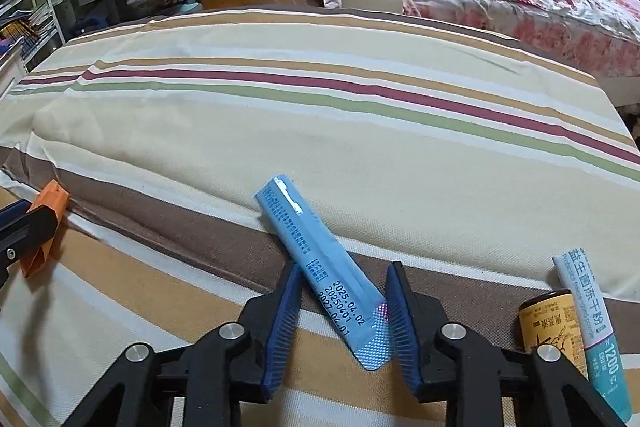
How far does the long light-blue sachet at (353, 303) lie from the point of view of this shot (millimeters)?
114
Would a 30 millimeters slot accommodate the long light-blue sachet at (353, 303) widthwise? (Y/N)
Y
